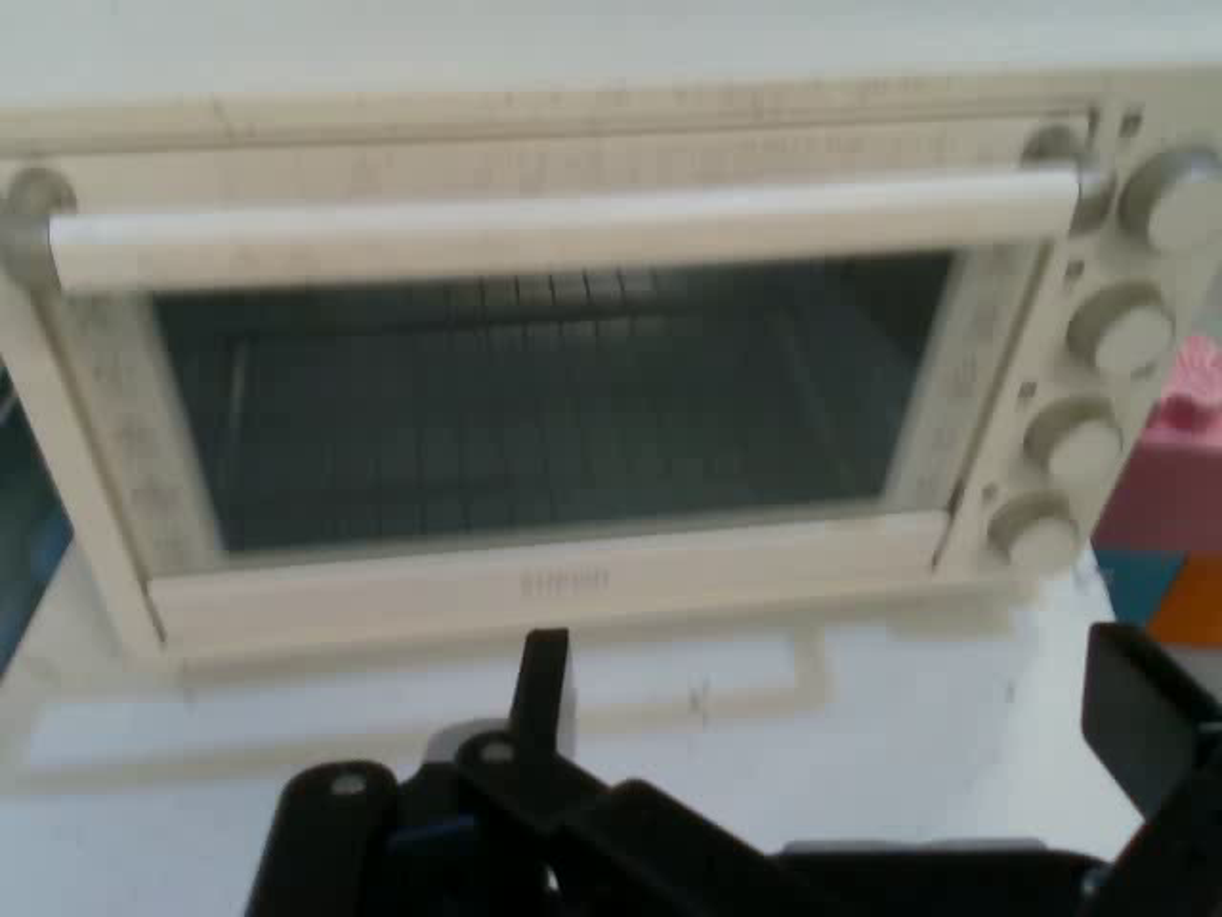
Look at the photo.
Q: If you measured the handle with a tape, what would you get along its longest side?
A: I'd guess 0.329 metres.
Q: What gripper opening do I need for the handle?
A: It's about 0.024 metres across.
Q: Tell me how far into the scene the handle sits, measured from the camera.
A: Looks like 0.381 metres.
